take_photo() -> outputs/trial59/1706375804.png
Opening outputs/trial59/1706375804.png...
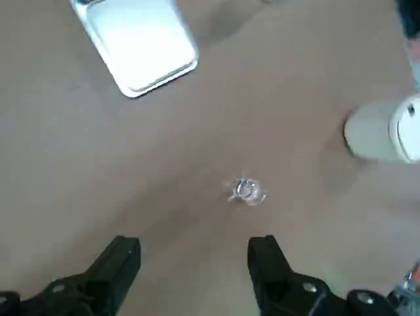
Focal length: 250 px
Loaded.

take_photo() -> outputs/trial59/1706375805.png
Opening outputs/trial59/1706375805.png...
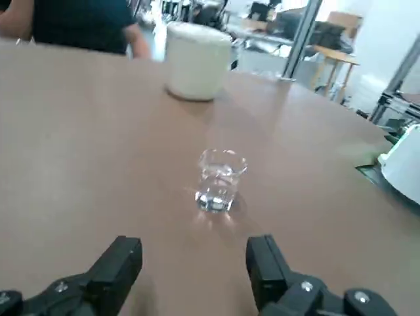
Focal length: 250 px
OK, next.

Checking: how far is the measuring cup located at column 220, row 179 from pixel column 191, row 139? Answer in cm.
16.0 centimetres
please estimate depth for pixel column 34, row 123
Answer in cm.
36.0 centimetres
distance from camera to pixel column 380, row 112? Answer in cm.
130.3 centimetres
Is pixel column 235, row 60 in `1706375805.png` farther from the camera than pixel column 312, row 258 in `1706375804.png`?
Yes
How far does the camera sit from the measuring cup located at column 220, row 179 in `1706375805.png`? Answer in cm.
27.6 centimetres
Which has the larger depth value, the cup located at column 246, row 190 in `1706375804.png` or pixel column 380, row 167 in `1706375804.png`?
Pixel column 380, row 167 in `1706375804.png`
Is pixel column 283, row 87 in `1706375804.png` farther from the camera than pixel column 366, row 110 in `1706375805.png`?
No
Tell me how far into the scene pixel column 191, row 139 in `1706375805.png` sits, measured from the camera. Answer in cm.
42.0 centimetres
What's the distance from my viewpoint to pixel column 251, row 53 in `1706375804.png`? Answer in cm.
53.1 centimetres
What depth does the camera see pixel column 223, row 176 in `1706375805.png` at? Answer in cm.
27.5 centimetres
